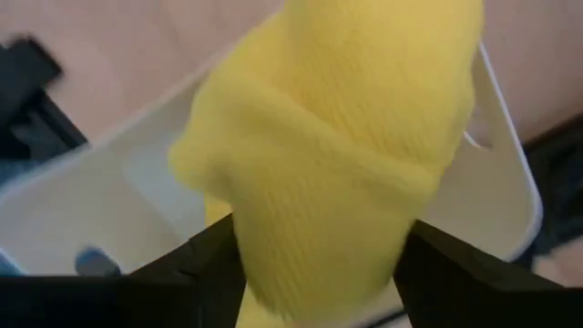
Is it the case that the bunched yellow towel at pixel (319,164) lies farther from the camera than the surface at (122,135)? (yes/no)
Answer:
No.
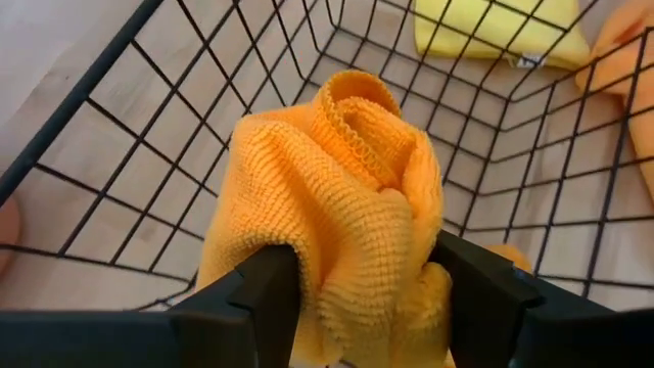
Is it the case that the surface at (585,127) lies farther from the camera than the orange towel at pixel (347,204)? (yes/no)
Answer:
Yes.
